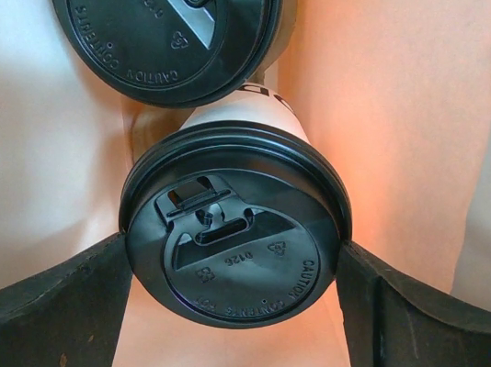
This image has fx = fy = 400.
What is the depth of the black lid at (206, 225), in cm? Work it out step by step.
Actual size: about 8.3 cm
Opposite edges: (120, 225), (349, 225)
Apparent size = 349 - 120 = 229 px
Distance from the camera = focal length * actual size / apparent size = 400 * 8.3 / 229 = 14.5 cm
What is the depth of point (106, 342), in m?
0.120
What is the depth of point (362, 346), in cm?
10.9
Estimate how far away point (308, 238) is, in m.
0.137
